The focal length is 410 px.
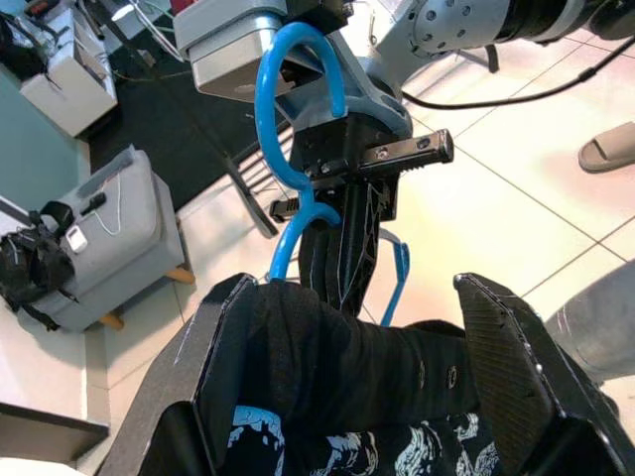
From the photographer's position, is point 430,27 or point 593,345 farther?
point 593,345

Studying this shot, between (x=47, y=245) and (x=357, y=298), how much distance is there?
1160 mm

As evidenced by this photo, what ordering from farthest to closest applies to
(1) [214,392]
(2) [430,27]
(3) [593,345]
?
(3) [593,345], (2) [430,27], (1) [214,392]

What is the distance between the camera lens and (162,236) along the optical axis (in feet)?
3.748

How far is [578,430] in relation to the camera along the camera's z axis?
64 millimetres

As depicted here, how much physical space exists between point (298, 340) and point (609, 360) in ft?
1.257

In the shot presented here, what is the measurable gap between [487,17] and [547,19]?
0.160 feet

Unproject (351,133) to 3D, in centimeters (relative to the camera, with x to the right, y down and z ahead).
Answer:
(1.6, -5.0, 19.8)

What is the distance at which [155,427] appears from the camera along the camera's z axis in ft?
0.207

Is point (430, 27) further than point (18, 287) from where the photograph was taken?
No

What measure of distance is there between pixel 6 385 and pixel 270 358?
1201 millimetres

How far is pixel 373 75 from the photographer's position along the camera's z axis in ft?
0.776

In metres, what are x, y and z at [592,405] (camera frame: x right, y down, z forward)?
(0.046, 0.029, 0.066)

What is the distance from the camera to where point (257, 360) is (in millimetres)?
107

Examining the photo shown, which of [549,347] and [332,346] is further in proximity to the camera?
[332,346]

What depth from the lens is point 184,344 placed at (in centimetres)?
7.8

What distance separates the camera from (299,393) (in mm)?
114

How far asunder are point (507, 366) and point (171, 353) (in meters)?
0.067

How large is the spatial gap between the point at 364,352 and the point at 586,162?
110.1 cm

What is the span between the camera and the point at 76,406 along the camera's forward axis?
107.7cm

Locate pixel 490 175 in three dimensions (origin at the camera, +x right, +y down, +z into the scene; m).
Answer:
(0.474, -0.164, 1.103)

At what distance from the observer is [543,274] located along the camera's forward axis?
934 mm

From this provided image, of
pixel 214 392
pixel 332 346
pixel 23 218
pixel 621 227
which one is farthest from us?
pixel 23 218
